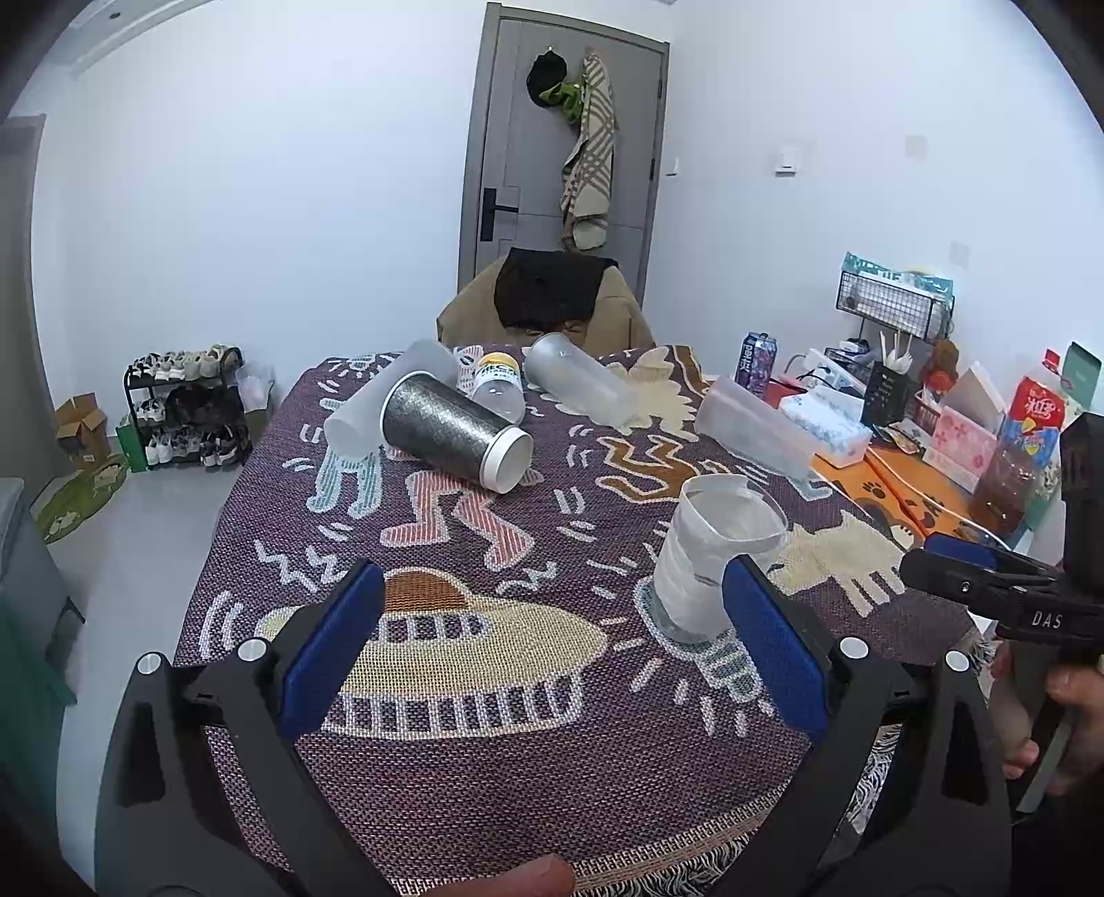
the on-screen vertical direction for getting the small bottle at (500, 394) to the woven cloth at (515, 714) is down
toward the small bottle, the camera-relative depth direction for the woven cloth at (515, 714): farther
Along the image's vertical axis, the woven cloth at (515, 714) is displaced from the frosted cup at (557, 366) in this direction: down.
Pushing the frosted cup to the woven cloth at (515, 714) moves it, in depth from the camera, closer
